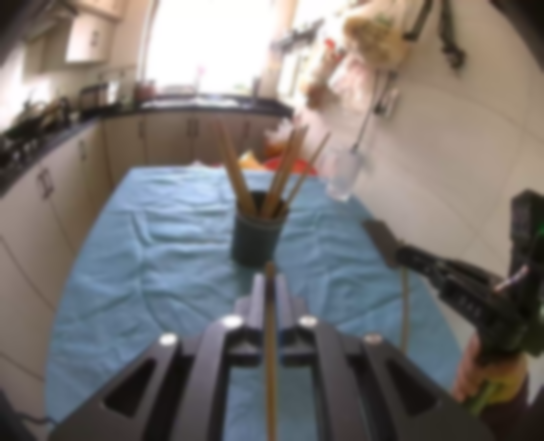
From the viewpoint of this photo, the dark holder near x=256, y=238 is 30 cm away.
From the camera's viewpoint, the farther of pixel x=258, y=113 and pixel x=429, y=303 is pixel x=258, y=113.
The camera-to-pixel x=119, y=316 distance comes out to 21 cm.
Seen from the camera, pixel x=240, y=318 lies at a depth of 8 cm.
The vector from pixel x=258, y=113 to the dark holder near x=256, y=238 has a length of 132 cm.
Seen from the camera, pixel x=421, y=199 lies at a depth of 50 cm.
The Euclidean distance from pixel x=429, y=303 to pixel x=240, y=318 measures 45 cm.
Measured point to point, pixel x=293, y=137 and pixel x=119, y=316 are 38 cm apart.
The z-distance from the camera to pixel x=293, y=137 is 32 cm.
